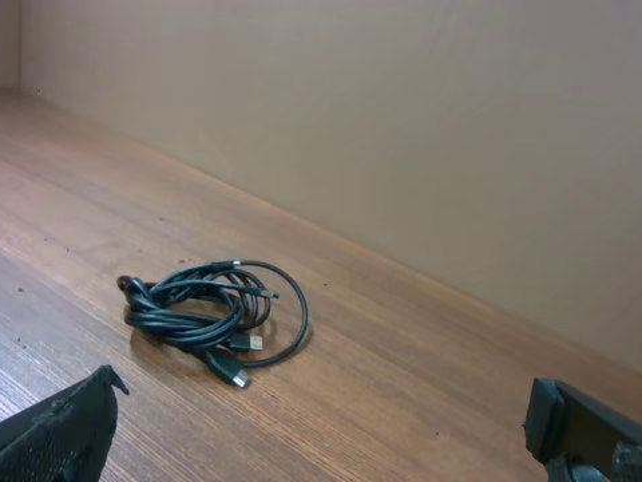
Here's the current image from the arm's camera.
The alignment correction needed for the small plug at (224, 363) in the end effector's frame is 8.5 cm left and 16.2 cm down.
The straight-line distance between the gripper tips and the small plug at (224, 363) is 27.2 cm.
